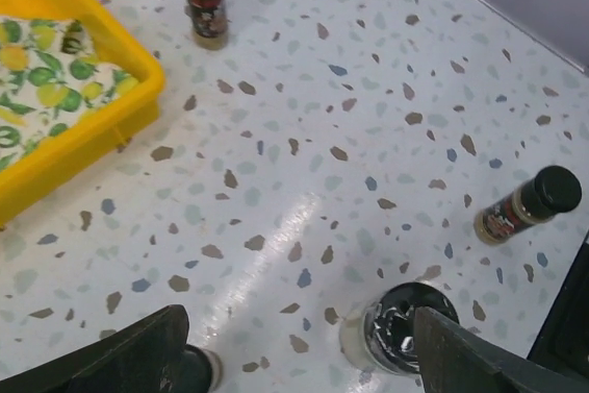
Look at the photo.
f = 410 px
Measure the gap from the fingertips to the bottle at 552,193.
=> Approximately 26.6 cm.
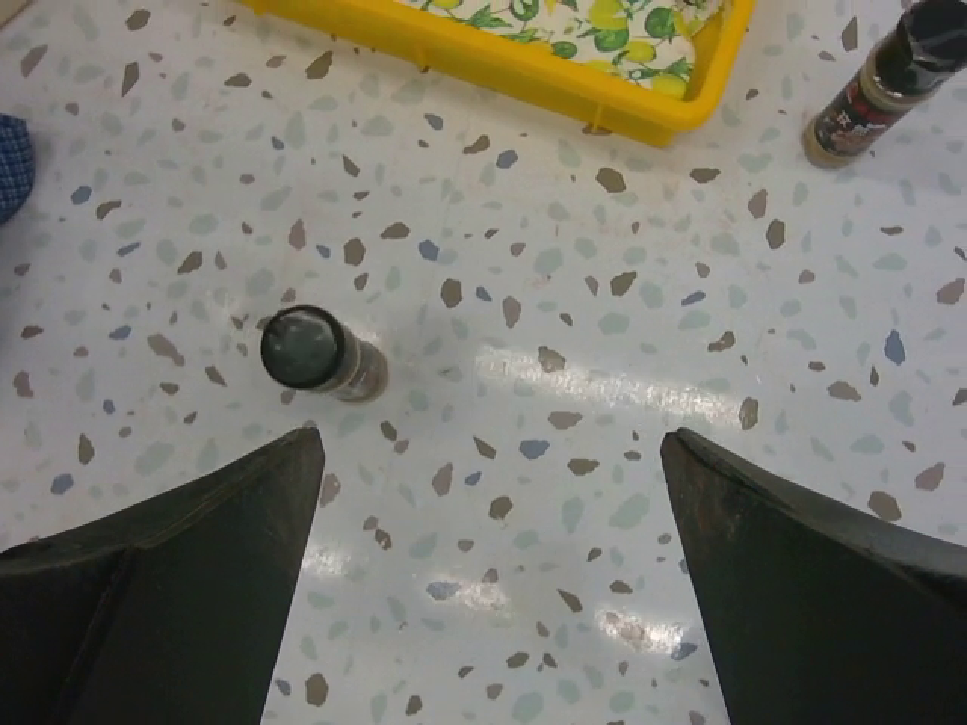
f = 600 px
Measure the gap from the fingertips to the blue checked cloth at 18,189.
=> Approximately 43.0 cm.
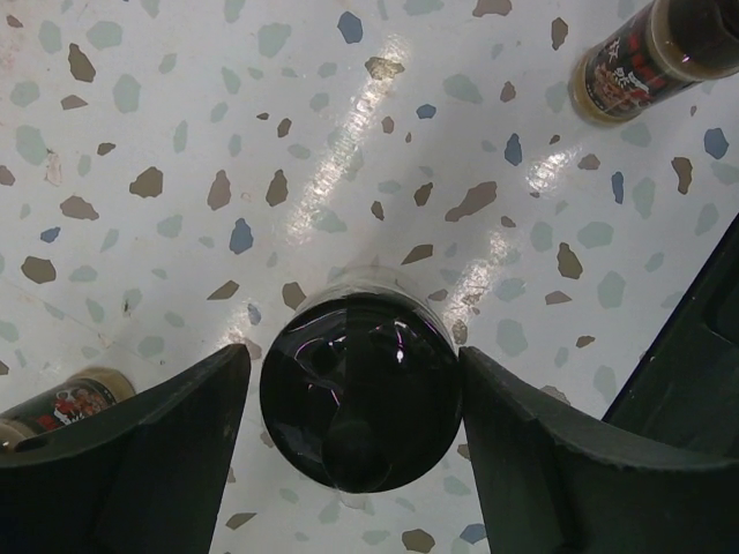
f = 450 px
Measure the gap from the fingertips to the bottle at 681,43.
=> Approximately 15.1 cm.
